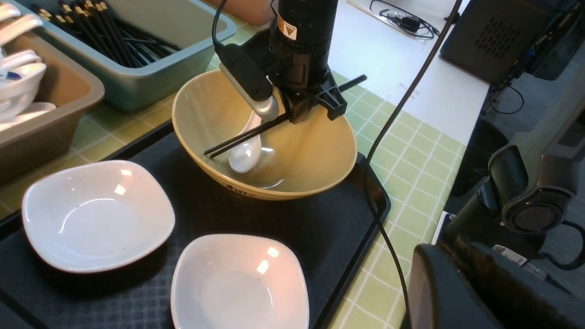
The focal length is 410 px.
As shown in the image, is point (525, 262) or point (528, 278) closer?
point (528, 278)

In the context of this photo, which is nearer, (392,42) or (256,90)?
(256,90)

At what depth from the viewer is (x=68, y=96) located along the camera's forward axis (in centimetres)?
46.5

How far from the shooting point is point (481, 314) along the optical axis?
0.272 feet

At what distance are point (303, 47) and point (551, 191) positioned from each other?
324mm

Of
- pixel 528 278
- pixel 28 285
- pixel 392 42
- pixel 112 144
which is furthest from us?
pixel 392 42

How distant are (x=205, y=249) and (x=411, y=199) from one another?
0.31 meters

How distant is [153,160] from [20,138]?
5.96 inches

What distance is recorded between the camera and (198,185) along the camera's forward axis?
0.49 meters

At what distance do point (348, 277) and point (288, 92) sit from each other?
21.2 cm

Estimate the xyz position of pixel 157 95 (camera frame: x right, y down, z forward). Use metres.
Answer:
(-0.183, -0.093, 0.564)

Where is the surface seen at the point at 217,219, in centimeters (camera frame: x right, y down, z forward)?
(-8.5, 6.2, 46.5)

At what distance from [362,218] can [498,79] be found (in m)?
0.59

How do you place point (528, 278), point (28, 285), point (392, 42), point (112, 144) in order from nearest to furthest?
point (528, 278) < point (28, 285) < point (112, 144) < point (392, 42)

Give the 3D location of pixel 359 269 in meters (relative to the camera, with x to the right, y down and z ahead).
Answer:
(0.077, 0.121, 0.474)

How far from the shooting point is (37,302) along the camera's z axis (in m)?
0.35

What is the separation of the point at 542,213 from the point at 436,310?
49.0cm

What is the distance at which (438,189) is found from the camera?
621 millimetres

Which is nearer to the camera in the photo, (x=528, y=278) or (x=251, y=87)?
(x=528, y=278)

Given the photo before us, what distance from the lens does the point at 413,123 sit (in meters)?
0.73

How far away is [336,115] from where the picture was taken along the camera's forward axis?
17.82 inches

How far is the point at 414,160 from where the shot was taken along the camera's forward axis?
65.3 centimetres

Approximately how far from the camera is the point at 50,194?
0.40 m
